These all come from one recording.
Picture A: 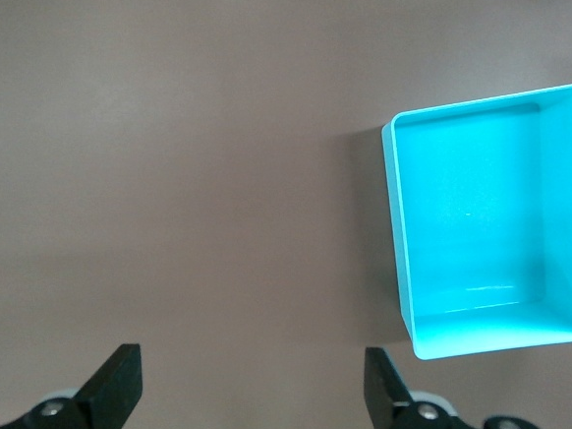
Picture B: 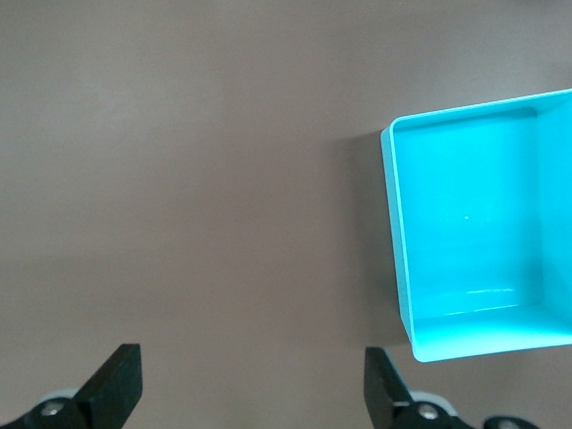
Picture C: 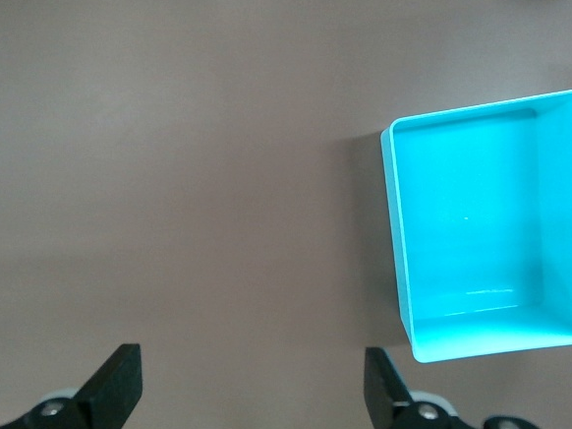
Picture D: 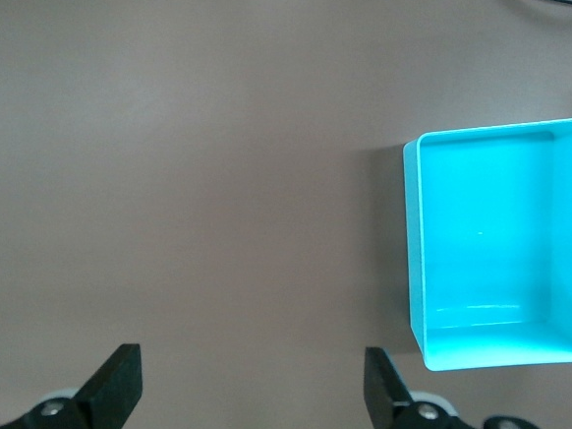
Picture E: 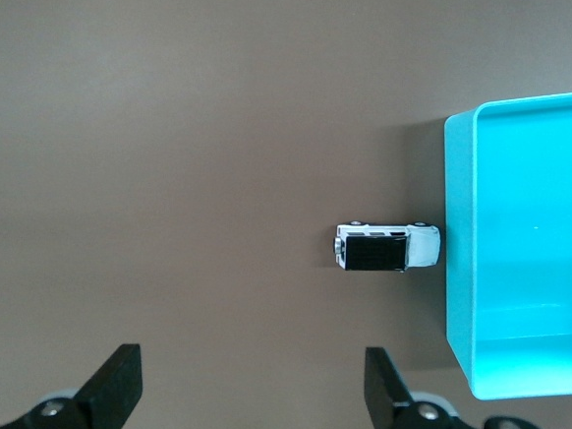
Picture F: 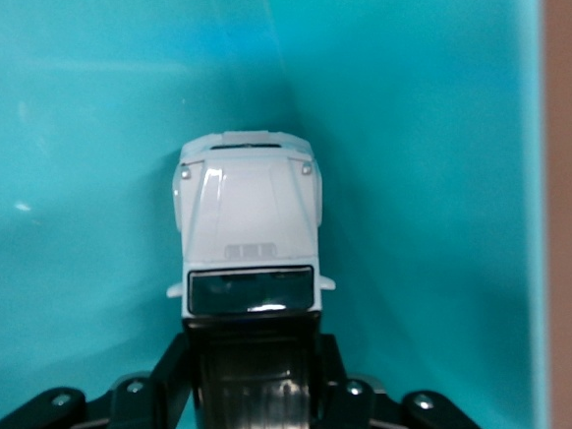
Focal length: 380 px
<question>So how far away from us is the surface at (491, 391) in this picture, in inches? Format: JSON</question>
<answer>{"estimate_in": 5.4}</answer>
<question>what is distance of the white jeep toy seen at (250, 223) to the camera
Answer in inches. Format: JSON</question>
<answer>{"estimate_in": 5.2}</answer>
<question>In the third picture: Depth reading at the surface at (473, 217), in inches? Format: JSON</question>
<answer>{"estimate_in": 22.4}</answer>
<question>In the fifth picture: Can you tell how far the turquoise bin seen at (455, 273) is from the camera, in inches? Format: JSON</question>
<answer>{"estimate_in": 17.7}</answer>
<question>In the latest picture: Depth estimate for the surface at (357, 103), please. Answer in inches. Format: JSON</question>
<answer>{"estimate_in": 5.3}</answer>
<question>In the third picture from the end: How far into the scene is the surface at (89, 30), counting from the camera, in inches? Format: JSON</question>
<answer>{"estimate_in": 21.6}</answer>
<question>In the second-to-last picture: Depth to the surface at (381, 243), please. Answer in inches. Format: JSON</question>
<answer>{"estimate_in": 17.3}</answer>
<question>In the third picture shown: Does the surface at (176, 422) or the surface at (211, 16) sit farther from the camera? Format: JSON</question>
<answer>{"estimate": "surface at (176, 422)"}</answer>
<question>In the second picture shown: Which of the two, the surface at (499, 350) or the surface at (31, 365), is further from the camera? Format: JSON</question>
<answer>{"estimate": "surface at (31, 365)"}</answer>
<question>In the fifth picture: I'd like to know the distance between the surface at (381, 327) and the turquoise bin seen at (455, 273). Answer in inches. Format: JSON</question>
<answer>{"estimate_in": 4.9}</answer>
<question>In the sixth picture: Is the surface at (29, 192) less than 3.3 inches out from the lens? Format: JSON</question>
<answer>{"estimate": false}</answer>
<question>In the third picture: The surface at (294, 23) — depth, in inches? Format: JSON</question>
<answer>{"estimate_in": 20.7}</answer>
